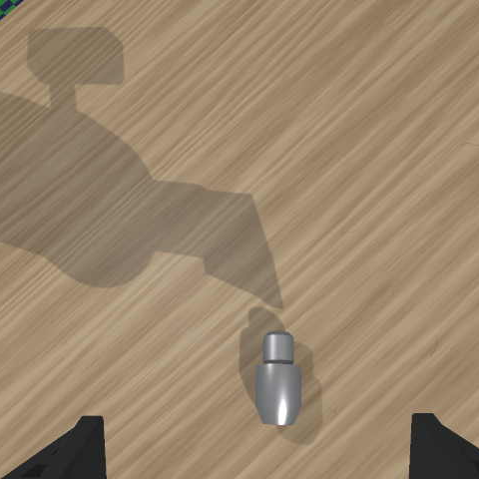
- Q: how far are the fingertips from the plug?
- Roughly 6.5 cm
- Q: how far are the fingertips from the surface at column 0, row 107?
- Roughly 31.6 cm
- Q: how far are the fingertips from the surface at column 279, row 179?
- Roughly 14.7 cm
